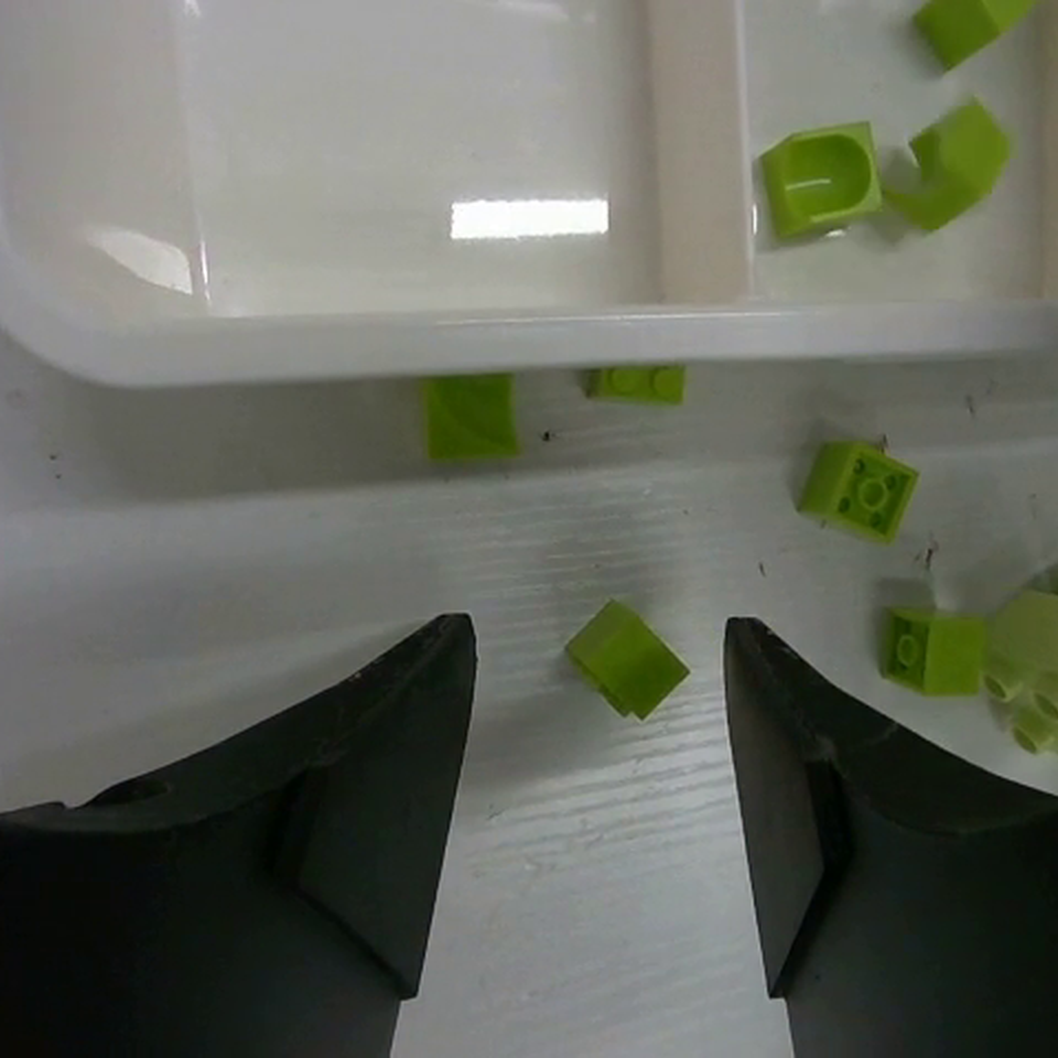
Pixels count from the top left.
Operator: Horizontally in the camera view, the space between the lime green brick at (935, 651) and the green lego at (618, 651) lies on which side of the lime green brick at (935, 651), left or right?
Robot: left
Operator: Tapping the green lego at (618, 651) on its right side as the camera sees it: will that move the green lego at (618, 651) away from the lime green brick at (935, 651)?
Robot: yes
